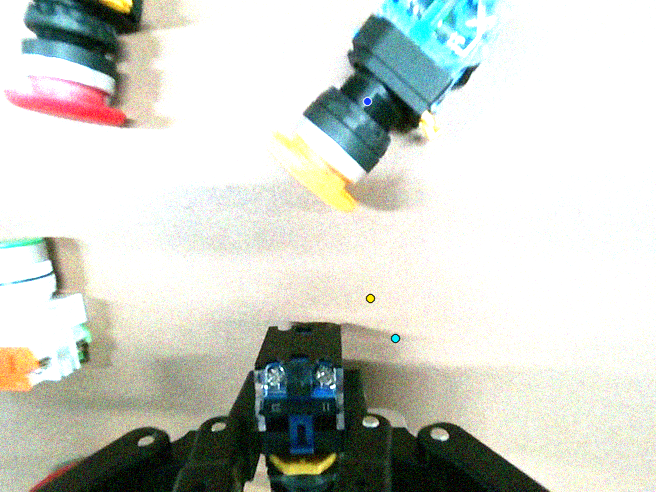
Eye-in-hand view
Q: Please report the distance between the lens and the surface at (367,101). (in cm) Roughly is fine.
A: 12 cm
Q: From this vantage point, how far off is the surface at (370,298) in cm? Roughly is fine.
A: 16 cm
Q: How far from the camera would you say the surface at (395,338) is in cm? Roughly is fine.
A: 16 cm
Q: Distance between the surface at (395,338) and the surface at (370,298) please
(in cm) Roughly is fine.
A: 2 cm
